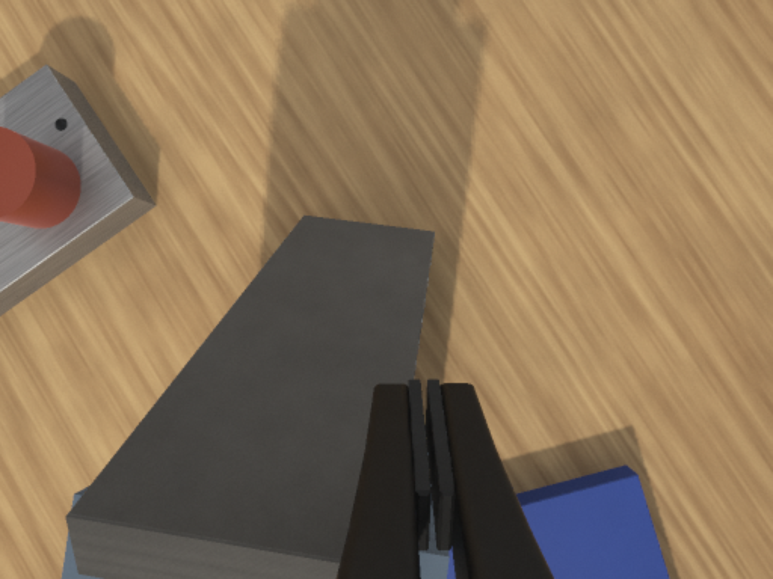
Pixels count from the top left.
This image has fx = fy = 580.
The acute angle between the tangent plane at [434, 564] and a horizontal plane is 0 degrees.
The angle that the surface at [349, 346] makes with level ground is 62 degrees.
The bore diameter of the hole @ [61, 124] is 0.6 centimeters.
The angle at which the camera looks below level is 86 degrees.
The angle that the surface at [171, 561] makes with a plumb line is 62 degrees.
